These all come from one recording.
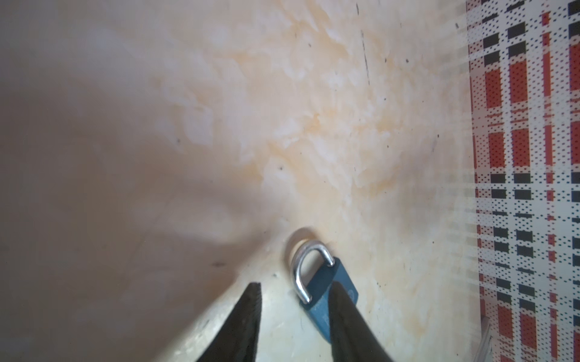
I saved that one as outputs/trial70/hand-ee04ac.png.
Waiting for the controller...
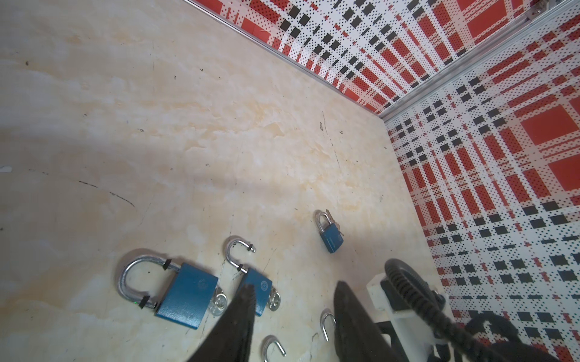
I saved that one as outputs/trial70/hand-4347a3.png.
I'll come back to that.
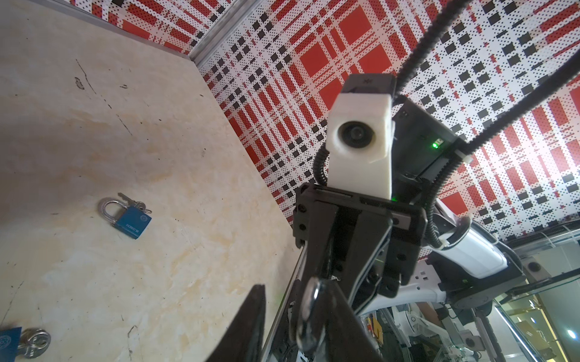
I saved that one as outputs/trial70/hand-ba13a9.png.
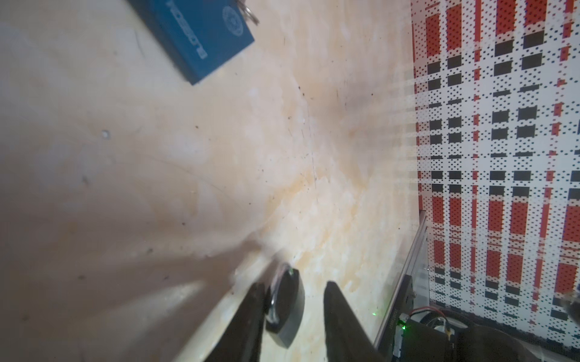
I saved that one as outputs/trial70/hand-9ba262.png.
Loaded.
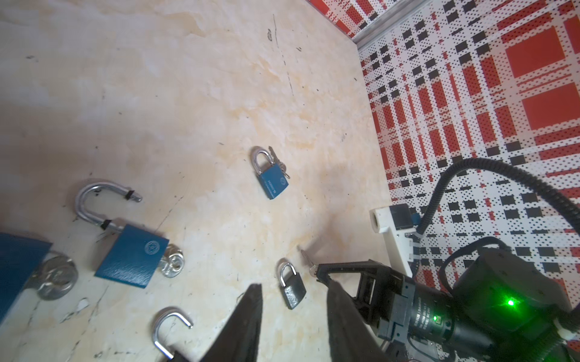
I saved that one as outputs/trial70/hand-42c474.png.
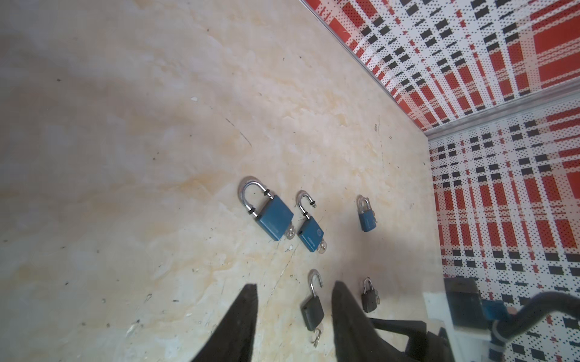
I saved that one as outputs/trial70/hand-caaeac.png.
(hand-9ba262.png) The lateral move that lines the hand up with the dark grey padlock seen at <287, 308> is 0.003 m to the left.
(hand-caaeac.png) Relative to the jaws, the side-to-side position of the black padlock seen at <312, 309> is 0.027 m to the right.
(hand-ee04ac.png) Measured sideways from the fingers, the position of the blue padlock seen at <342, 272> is 0.033 m to the right.
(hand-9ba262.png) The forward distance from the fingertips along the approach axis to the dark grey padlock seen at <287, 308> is 0.007 m.
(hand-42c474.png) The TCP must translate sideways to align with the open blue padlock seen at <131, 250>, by 0.124 m to the left.
